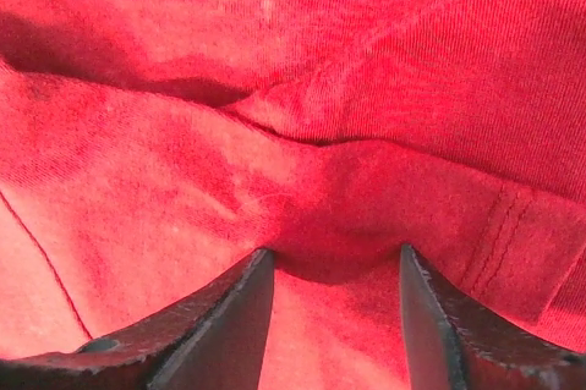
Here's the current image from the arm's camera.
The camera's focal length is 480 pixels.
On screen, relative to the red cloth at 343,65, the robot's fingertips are lower.
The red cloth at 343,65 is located 6 cm from the end effector's fingertips.
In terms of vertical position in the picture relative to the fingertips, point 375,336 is further down.
